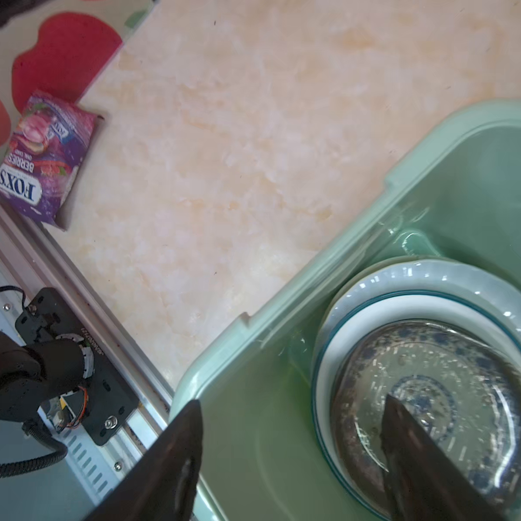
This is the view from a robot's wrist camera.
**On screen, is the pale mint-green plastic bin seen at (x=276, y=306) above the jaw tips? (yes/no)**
Yes

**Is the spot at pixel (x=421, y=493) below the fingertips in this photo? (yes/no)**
Yes

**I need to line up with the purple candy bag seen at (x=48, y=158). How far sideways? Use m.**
0.313 m left

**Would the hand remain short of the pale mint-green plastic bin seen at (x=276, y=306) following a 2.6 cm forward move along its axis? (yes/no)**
Yes

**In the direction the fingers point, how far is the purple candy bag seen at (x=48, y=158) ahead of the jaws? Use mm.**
Approximately 322 mm

